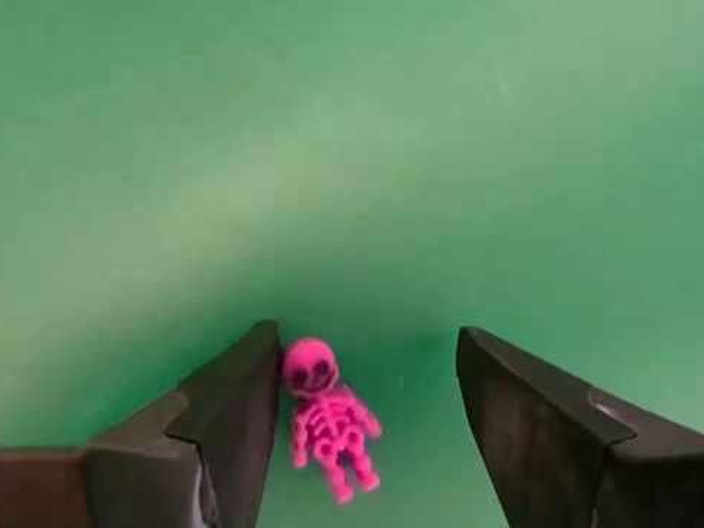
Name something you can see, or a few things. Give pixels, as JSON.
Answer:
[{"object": "tiny pink skeleton", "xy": [329, 418]}]

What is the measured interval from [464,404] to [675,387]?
0.200 ft

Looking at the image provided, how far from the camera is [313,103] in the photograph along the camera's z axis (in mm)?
100

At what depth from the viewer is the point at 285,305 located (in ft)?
0.34

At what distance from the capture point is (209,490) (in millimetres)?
61

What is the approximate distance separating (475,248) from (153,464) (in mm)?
83

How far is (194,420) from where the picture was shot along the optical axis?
0.06 meters

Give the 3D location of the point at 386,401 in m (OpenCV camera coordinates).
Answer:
(0.008, 0.032, 0.110)

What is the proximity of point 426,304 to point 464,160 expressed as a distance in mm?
33

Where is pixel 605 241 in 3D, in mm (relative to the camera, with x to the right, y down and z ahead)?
(60, -5, 116)

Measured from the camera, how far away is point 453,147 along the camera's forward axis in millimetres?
107

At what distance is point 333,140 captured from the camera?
102mm

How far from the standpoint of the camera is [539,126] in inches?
4.33

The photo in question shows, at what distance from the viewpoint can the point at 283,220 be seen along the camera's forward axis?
0.333 feet

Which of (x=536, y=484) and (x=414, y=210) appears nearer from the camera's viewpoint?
(x=536, y=484)

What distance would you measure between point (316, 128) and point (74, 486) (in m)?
0.08

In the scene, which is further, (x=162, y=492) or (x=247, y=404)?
(x=247, y=404)

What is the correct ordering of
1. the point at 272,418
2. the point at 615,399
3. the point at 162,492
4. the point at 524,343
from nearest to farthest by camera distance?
the point at 162,492 → the point at 615,399 → the point at 272,418 → the point at 524,343
